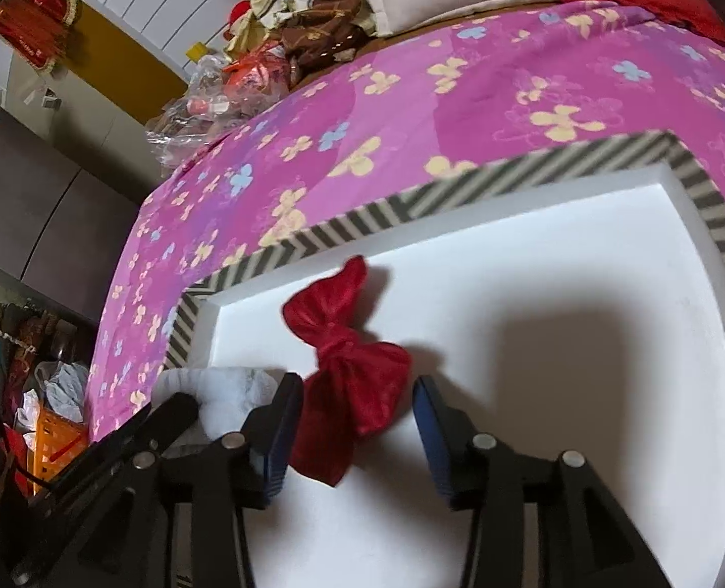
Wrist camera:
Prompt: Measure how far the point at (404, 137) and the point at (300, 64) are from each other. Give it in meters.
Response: That's roughly 0.559 meters.

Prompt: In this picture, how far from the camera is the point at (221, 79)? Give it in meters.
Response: 0.588 meters.

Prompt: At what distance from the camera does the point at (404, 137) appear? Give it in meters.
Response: Somewhere near 0.197 meters.

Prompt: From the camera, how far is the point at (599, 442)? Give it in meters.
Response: I'd say 0.081 meters.

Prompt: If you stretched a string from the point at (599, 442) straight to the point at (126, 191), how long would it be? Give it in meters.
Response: That's roughly 1.882 meters.

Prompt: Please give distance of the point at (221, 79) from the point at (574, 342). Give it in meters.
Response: Straight line: 0.869 meters.

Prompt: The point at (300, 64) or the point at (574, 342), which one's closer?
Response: The point at (574, 342) is closest.

